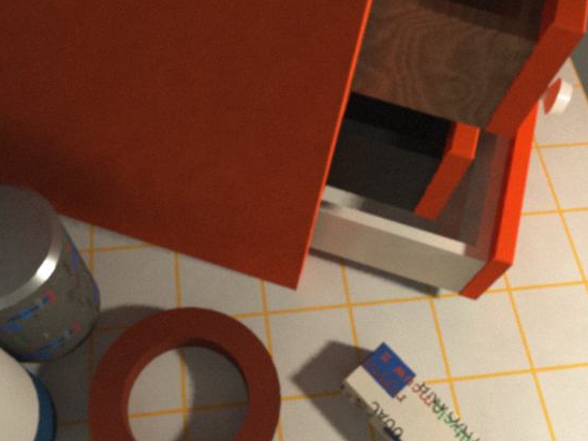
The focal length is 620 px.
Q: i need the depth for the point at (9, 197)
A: About 32.3 centimeters from the camera.
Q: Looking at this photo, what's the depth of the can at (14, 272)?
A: Roughly 30.5 centimeters from the viewpoint.
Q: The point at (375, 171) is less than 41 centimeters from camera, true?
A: Yes.
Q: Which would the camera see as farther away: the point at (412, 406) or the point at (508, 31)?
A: The point at (412, 406) lies farther out.
